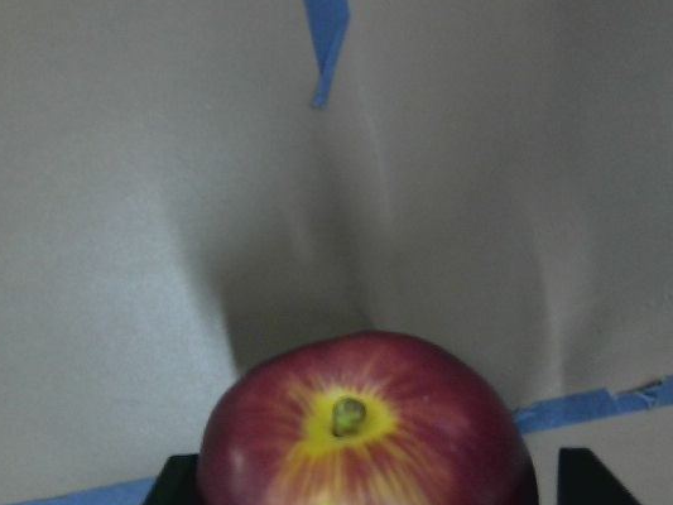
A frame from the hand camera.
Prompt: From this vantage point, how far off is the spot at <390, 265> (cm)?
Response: 15.6cm.

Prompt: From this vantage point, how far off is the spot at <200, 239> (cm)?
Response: 15.5cm.

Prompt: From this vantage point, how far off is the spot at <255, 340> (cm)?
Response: 16.4cm.

